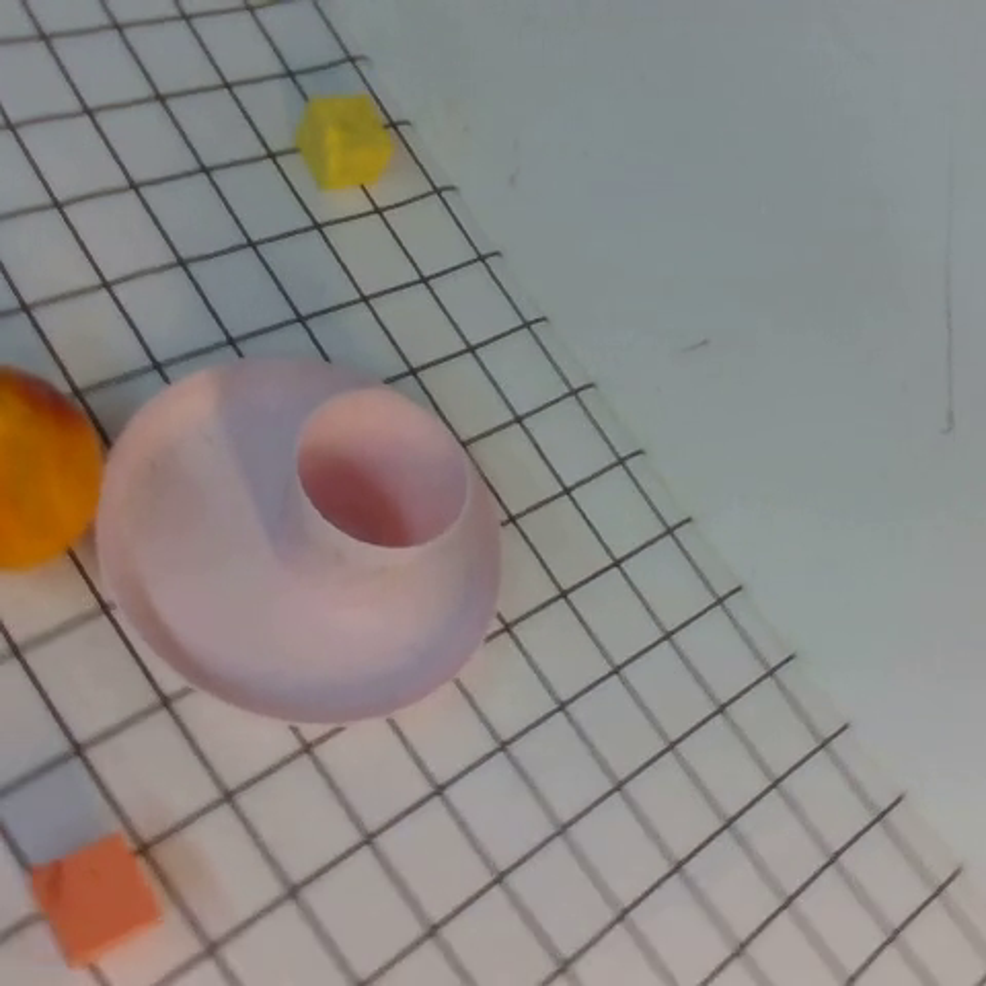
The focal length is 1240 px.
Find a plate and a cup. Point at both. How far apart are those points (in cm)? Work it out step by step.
Plate: at (208, 596), depth ≈ 56.7 cm
Cup: at (385, 479), depth ≈ 61.4 cm
Offset in the image plane ≈ 8.9 cm
Depth offset = 61.4 − 56.7 = 4.7 cm
Straight-line distance = √(offset in the image plane² + depth offset²) = √(8.9² + 4.7²) = 10.1 cm
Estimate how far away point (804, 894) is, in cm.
62.4
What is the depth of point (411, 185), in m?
0.707
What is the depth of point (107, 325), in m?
0.592
